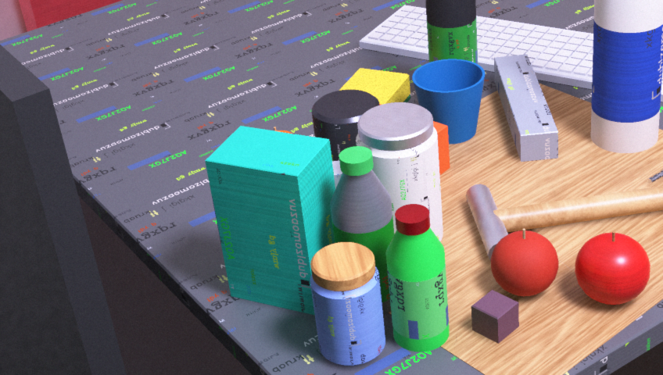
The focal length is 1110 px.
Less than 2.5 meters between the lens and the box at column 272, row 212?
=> Yes.
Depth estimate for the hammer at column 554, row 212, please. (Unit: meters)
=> 1.137 meters.
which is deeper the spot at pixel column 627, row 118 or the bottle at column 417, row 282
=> The spot at pixel column 627, row 118.
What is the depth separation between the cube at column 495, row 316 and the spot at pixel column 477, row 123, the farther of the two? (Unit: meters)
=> 0.328 meters.
